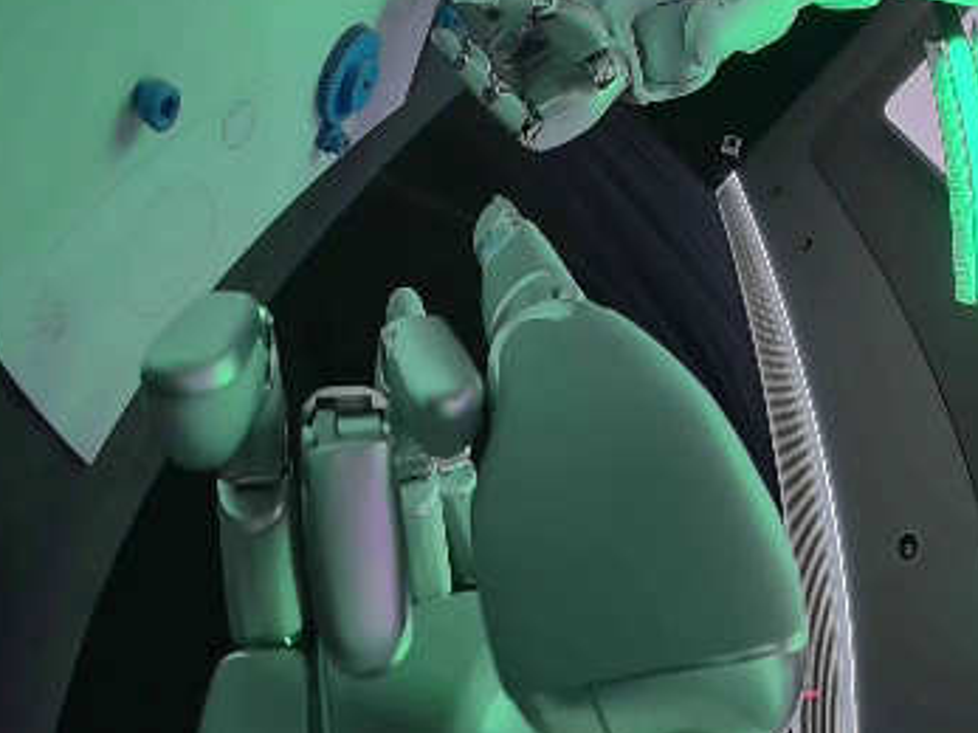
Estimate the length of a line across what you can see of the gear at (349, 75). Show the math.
Physical span ≈ 5.9 cm
Edge pixels: (326, 123), (372, 32)
Span in the image = √((372 - 326)² + (123 - 32)²) = 102 px
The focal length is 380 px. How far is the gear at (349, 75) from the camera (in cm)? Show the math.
Distance = focal length × physical span / span in the image = 380 × 5.9 / 102 = 22.0 cm
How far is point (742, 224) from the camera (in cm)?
237.3
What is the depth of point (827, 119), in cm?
182.3
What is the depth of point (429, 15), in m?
0.297
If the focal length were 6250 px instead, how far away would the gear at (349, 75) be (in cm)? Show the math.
Distance = focal length × physical span / span in the image = 6250 × 5.9 / 102 = 361.5 cm
